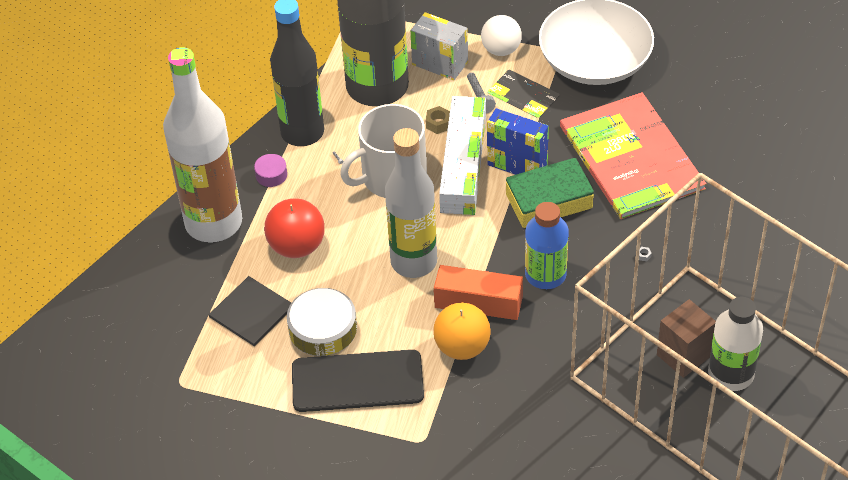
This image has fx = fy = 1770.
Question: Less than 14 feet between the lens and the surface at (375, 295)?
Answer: Yes.

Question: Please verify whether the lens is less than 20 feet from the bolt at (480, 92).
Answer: Yes.

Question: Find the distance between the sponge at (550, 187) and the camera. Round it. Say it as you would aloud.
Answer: Eight feet.

